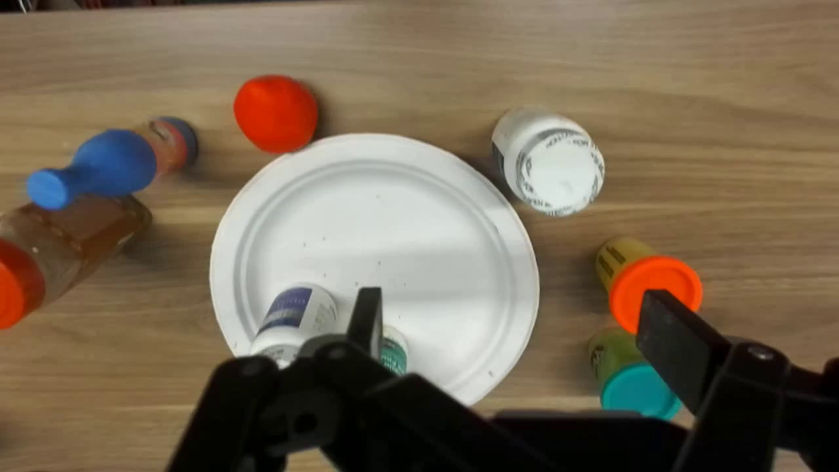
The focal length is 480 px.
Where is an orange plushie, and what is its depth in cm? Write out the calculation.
Position in the image: (276, 113)
Opposite edges: (233, 114), (318, 114)
Apparent size = 318 - 233 = 85 px
Real size ~ 4.6 cm
Depth = focal length * real size / apparent size = 480 * 4.6 / 85 = 26.0 cm
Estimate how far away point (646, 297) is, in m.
0.15
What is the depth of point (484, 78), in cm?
29.0
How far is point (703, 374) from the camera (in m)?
0.12
